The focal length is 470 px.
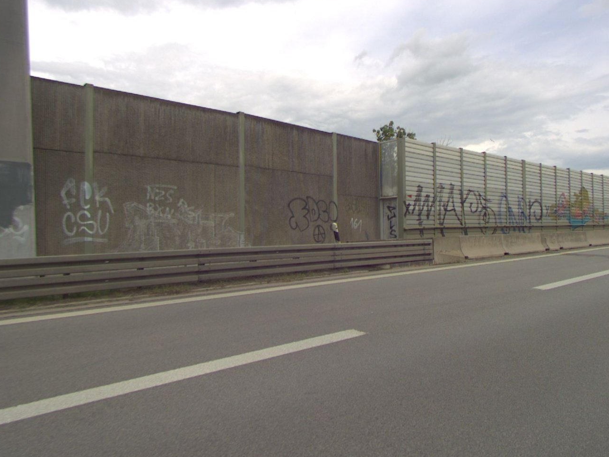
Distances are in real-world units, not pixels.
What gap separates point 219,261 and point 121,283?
211cm

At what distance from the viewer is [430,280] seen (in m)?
11.2

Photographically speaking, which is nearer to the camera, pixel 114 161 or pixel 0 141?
pixel 0 141

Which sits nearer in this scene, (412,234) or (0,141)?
(0,141)

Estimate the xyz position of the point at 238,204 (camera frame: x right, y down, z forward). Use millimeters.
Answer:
(-1782, -639, 12646)

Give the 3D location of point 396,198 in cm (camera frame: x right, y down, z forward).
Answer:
(330, -104, 1681)

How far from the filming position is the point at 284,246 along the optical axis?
11273 mm

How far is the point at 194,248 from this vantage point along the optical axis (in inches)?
462

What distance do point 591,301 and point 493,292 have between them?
5.39 ft

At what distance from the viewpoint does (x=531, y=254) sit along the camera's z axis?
62.4 feet

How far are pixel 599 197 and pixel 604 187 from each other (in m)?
1.43

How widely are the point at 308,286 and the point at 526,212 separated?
1693cm

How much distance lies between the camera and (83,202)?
1000 centimetres

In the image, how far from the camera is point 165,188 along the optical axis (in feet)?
36.9

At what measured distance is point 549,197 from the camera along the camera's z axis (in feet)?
81.5

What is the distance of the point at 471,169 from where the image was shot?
1958 cm

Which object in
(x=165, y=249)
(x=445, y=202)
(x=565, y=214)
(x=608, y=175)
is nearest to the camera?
(x=165, y=249)

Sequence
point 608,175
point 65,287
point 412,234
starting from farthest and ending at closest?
point 608,175 → point 412,234 → point 65,287

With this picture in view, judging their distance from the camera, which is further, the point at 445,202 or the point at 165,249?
the point at 445,202

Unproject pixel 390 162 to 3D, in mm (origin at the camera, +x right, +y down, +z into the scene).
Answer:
(3152, -2324, 17092)

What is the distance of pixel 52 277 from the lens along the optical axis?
7.97 meters

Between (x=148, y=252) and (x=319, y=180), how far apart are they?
6.14 meters

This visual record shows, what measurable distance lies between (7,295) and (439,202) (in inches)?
575
